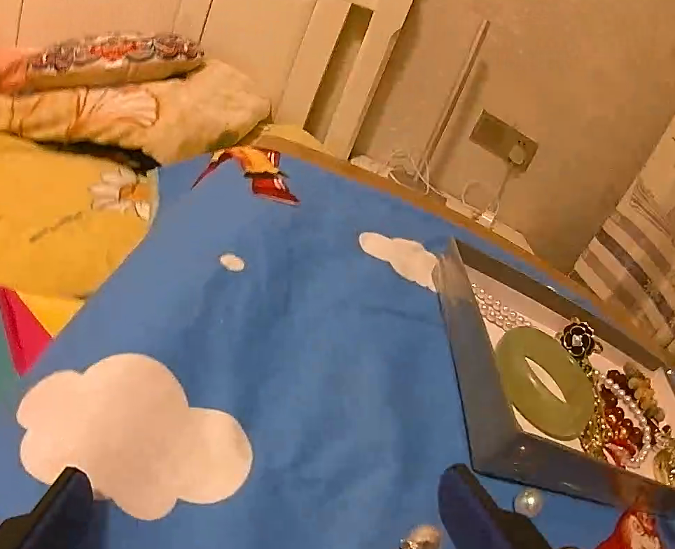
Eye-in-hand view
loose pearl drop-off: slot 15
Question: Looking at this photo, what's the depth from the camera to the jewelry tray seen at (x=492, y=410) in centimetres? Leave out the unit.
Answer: 18.0

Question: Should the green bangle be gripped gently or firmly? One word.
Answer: Gently

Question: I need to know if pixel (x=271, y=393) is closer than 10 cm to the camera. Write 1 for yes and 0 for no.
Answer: 0

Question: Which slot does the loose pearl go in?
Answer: slot 15

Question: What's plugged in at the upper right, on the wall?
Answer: a plug in a wall socket

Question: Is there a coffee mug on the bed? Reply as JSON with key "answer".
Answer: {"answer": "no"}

